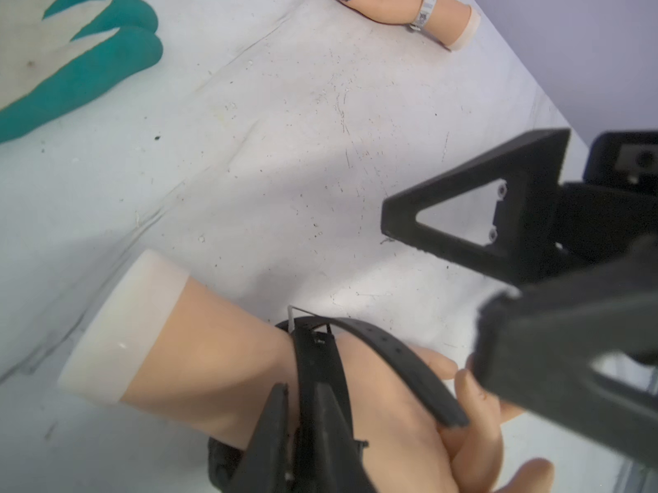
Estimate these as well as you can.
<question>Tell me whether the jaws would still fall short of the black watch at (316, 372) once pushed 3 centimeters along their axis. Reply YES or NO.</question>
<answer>NO.</answer>
